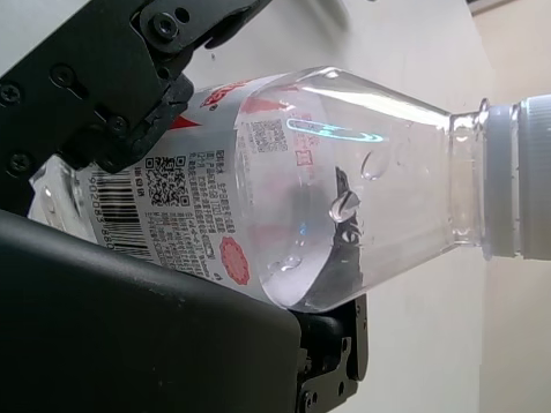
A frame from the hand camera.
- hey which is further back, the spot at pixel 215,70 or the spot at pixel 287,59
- the spot at pixel 287,59
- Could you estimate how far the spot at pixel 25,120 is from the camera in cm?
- 6.9 cm
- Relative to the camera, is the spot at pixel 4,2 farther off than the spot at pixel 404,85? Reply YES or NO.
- NO
